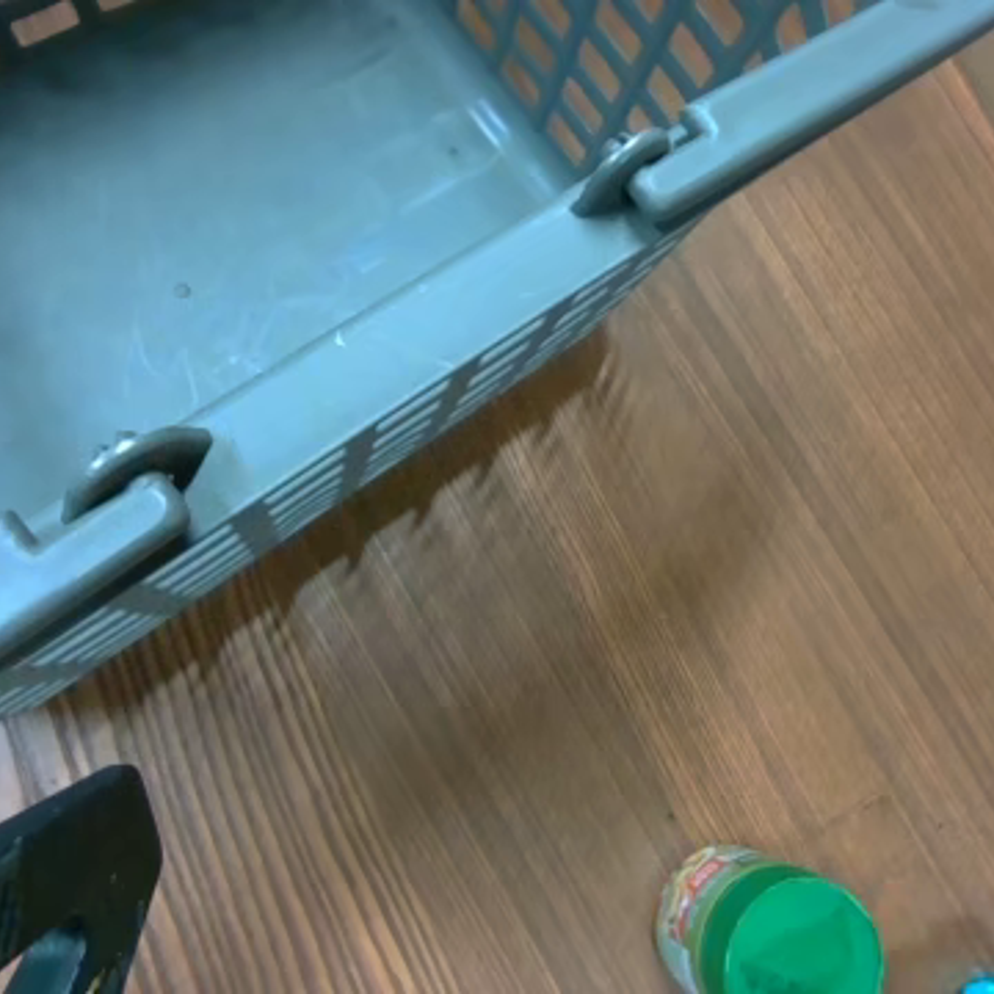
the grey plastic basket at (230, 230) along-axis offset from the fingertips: 33.1 cm
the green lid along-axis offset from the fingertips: 15.5 cm
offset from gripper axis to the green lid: Right 7.5 cm and down 22.6 cm
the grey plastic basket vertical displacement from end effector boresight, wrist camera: Up 0.6 cm
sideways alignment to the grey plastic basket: Left 16.6 cm
